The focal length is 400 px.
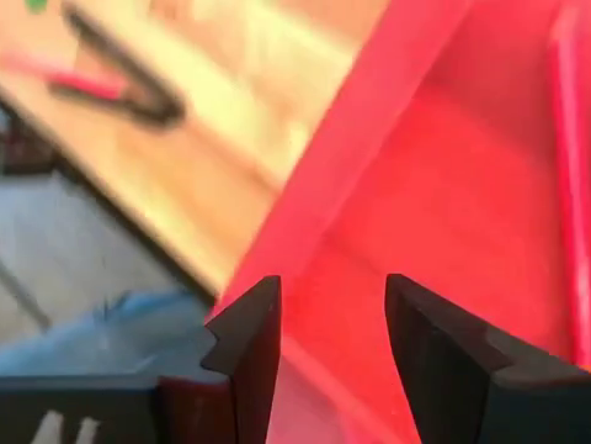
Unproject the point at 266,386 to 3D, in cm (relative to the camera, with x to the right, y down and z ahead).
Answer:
(-0.6, 3.4, 8.3)

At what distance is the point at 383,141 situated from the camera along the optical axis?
21.9 centimetres

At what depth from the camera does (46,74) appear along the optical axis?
338 mm

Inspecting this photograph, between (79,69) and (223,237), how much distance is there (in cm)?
18.5

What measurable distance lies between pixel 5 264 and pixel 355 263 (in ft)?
5.50

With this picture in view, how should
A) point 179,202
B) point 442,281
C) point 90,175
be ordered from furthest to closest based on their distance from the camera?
1. point 90,175
2. point 179,202
3. point 442,281

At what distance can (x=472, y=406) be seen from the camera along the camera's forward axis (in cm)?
6.3

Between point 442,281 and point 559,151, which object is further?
point 442,281

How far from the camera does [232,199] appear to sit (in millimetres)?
272

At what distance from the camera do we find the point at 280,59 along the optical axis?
0.785 feet

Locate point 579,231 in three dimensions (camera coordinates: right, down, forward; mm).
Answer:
(131, 4, 181)

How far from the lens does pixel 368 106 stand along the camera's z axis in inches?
8.63

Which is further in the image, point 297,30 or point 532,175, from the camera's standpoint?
point 297,30

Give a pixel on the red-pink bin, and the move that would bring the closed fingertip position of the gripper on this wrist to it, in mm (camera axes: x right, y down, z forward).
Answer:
[454, 185], offset (71, -38, 97)

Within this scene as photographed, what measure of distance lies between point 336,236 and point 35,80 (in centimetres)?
30.3

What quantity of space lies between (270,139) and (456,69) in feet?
0.37

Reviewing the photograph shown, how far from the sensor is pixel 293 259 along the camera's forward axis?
10.01 inches

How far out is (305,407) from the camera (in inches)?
10.72

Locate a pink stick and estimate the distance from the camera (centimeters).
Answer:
(570, 185), 18.0 centimeters
